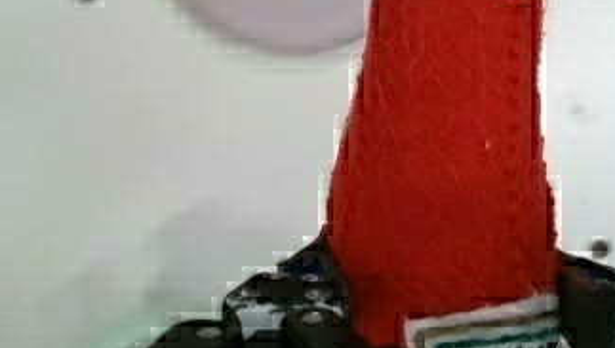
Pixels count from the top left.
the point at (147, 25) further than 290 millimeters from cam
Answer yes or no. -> yes
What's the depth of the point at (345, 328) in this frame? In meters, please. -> around 0.107 meters
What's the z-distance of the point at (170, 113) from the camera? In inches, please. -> around 18.4 inches
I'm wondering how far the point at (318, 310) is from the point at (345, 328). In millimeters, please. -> around 7 millimeters
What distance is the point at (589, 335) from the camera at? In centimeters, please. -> around 13.6 centimeters
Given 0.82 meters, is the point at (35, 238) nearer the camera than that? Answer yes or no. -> yes
